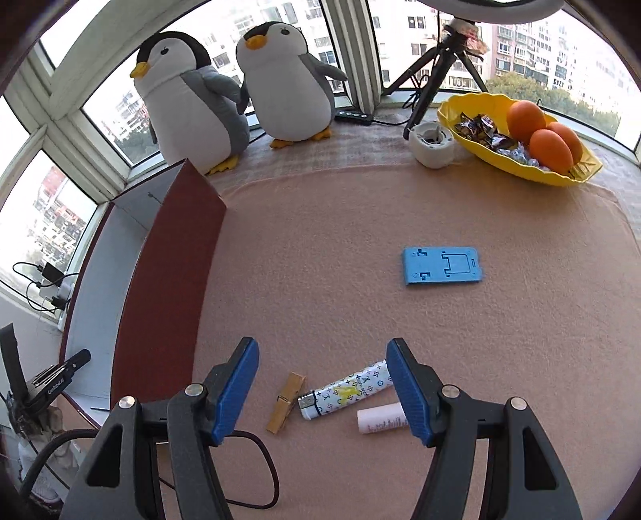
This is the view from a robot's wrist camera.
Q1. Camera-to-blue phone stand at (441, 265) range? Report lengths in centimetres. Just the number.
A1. 21.4

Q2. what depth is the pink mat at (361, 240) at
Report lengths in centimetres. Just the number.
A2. 25.3

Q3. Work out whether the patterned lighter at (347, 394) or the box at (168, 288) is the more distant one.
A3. box

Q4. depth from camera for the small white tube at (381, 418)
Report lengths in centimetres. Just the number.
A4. 16.1

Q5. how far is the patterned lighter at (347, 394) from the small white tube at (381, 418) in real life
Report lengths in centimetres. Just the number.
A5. 3.5

